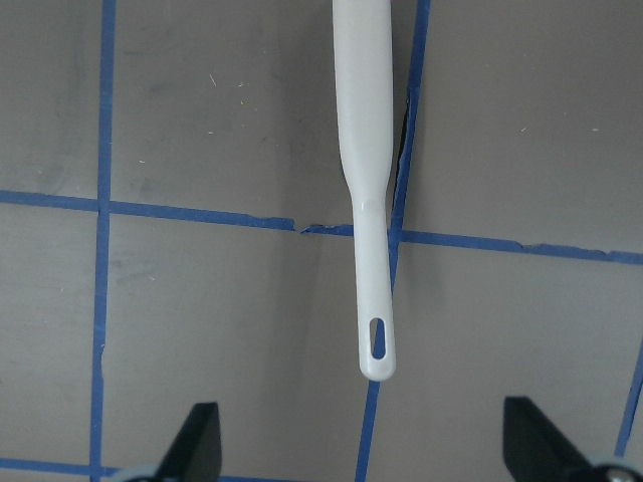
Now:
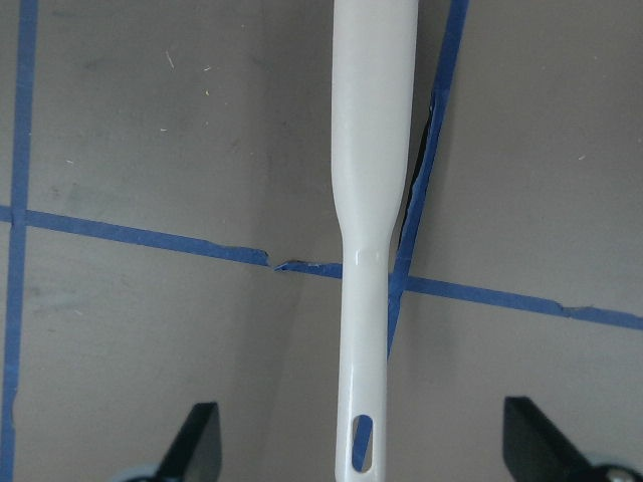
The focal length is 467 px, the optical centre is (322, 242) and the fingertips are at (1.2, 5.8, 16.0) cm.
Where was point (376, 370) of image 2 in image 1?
[383, 288]
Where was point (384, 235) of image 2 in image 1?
[381, 189]
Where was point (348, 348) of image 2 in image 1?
[361, 272]
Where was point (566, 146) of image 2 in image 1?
[510, 122]
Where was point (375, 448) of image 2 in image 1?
[387, 341]
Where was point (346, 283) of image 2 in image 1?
[356, 227]
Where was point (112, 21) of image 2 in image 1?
[169, 55]
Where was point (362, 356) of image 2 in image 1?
[372, 277]
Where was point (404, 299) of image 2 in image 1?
[400, 248]
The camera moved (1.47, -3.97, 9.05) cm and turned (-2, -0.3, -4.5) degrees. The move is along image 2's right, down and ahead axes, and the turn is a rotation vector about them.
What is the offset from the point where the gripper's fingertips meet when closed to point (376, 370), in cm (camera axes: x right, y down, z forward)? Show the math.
Match in image 1: (383, 288)
Lens distortion: small
With the camera's turn undone = (383, 288) rotated by (2, 0.3, 4.5) degrees = (382, 276)
Parallax in y = 276 − 370 = -94 px
Pixels from centre = 276 − 242 = 34 px
Depth = (focal length × move down − pixels from centre × move ahead) ÷ parallax = (467 × (-3.97) − 34 × 9.05) ÷ (-94) = (-1853.99 − 307.7) ÷ (-94) = -2161.69 ÷ (-94) = 23.0 cm
Right of the camera = (x − centre x) × depth ÷ focal length = (376 − 322) × 23.0 ÷ 467 = 2.7 cm
Down from the camera = (y − centre y) × depth ÷ focal length = (370 − 242) × 23.0 ÷ 467 = 6.3 cm
From the fingertips = (right, down, depth) − fingertips = (2.7, 6.3, 23.0) − (1.2, 5.8, 16.0) = (1.5, 0.5, 7.0) cm
Between the fingers? no
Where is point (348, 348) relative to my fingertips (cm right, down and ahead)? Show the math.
Match in image 1: (361, 272)
Lens distortion: small
With the camera's turn undone = (361, 272) rotated by (2, 0.3, 4.5) degrees = (362, 259)
Parallax in y = 259 − 348 = -89 px
Pixels from centre = 259 − 242 = 17 px
Depth = (focal length × move down − pixels from centre × move ahead) ÷ parallax = (467 × (-3.97) − 17 × 9.05) ÷ (-89) = (-1853.99 − 153.85) ÷ (-89) = -2007.84 ÷ (-89) = 22.6 cm
Right of the camera = (x − centre x) × depth ÷ focal length = (348 − 322) × 22.6 ÷ 467 = 1.3 cm
Down from the camera = (y − centre y) × depth ÷ focal length = (348 − 242) × 22.6 ÷ 467 = 5.1 cm
From the fingertips = (right, down, depth) − fingertips = (1.3, 5.1, 22.6) − (1.2, 5.8, 16.0) = (0.1, -0.7, 6.6) cm
Between the fingers? no
